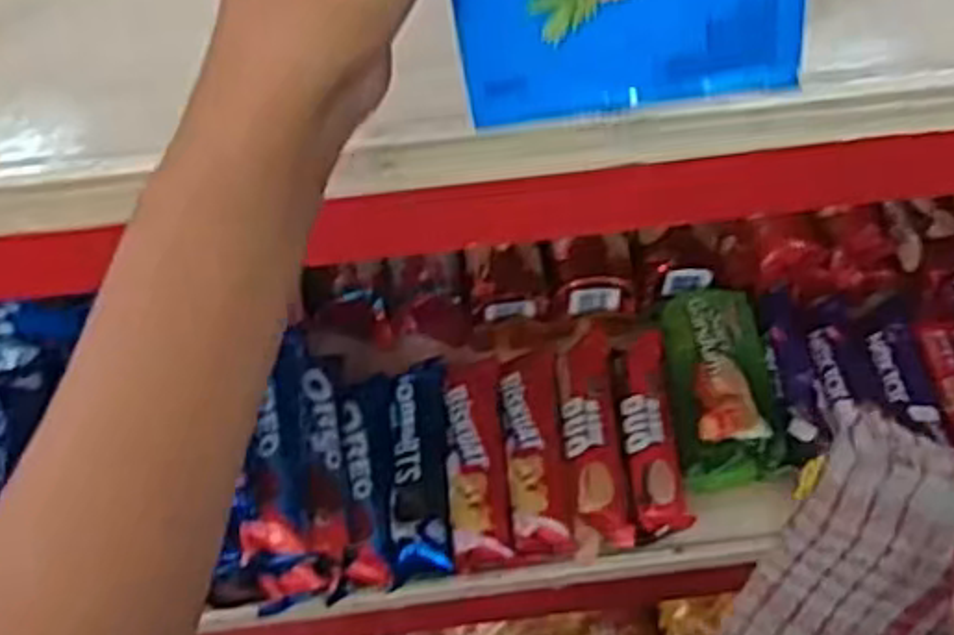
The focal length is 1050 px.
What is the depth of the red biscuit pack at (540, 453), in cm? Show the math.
Edges: (524, 348), (547, 562)
Physical span ≈ 16.0 cm
Span in pixels = sqrt((547 - 524)^2 + (562 - 348)^2) = 215 px
Distance from the camera = focal length * physical span / span in pixels = 1050 * 16.0 / 215 = 78.1 cm
